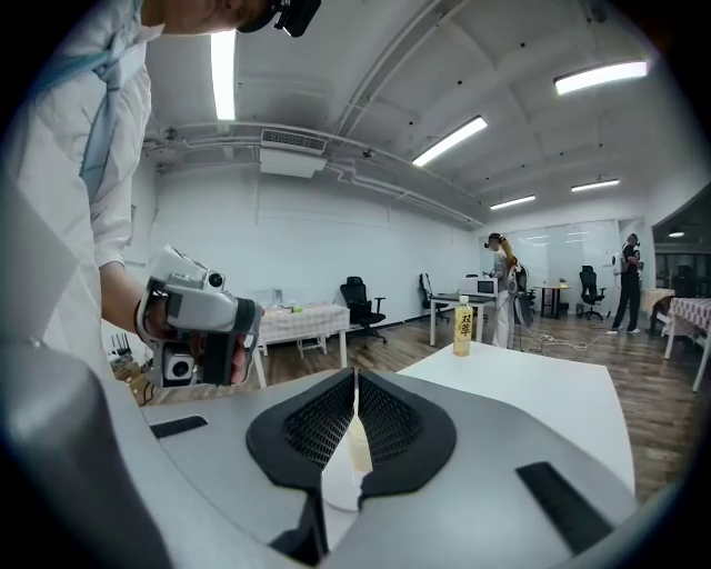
- Which one is less deep in the scene, the spot at (424, 251) or the spot at (361, 276)?
- the spot at (361, 276)
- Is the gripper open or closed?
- Nearly closed
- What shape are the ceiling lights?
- The ceiling lights are long, thin rectangles.
- Pick the nearer of the spot at (507, 218) and the spot at (239, 256).
- the spot at (239, 256)
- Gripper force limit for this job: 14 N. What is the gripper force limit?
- The gripper force limit is 14 N.
- how far away is the spot at (354, 189) from the camera in this shot
In m, please. Roughly is fine.
- about 3.0 metres
- How far is the spot at (356, 442) from me, looking through this camera, in m? Roughly is fine.
- about 0.2 metres
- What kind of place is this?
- It is a large indoor room with white walls, a wood-look floor, tables and office chairs.
